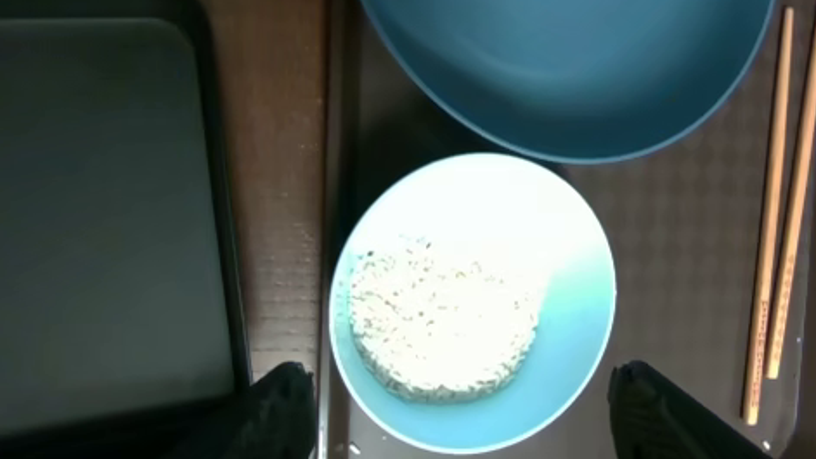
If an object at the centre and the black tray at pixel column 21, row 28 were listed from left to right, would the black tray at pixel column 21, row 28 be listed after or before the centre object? Before.
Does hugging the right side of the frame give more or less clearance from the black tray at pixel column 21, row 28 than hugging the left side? More.
